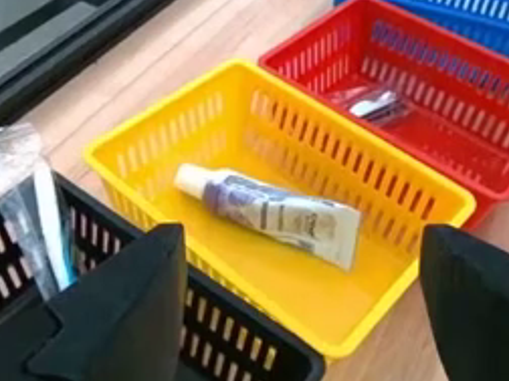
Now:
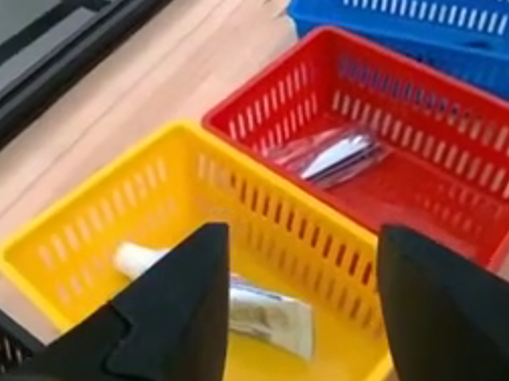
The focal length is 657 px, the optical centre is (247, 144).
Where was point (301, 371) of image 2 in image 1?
[340, 278]
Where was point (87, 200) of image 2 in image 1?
[160, 118]
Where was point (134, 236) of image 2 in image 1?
[191, 159]
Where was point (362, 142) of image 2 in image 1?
[389, 98]
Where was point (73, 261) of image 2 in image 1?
[142, 172]
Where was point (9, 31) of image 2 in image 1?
[9, 19]
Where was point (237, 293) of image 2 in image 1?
[289, 204]
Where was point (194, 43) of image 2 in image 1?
[234, 10]
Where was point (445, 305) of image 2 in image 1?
on the gripper
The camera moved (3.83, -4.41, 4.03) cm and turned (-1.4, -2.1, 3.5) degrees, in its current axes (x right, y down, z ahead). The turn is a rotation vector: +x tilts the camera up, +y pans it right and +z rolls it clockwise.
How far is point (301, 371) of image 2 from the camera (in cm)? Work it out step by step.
Match in image 1: (340, 278)
Lens distortion: small
Without the rotation = (340, 278) rotated by (1.4, 2.1, -3.5) degrees = (372, 255)
Shift in y = 255 - 371 = -116 px
Pixels from centre = 255 - 144 = 111 px
Depth = (focal length * move down - pixels from centre * move ahead) / shift = (657 * (-4.41) - 111 * 4.03) / (-116) = (-2897.37 - 447.33) / (-116) = -3344.7 / (-116) = 28.8 cm
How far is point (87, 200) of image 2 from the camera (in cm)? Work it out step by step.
Match in image 1: (160, 118)
Lens distortion: small
Without the rotation = (160, 118) rotated by (1.4, 2.1, -3.5) degrees = (182, 107)
Shift in x = 182 - 87 = 95 px
Pixels from centre = 182 - 247 = -65 px
Depth = (focal length * move right - pixels from centre * move ahead) / shift = (657 * 3.83 - (-65) * 4.03) / 95 = (2516.31 - (-261.95)) / 95 = 2778.26 / 95 = 29.2 cm
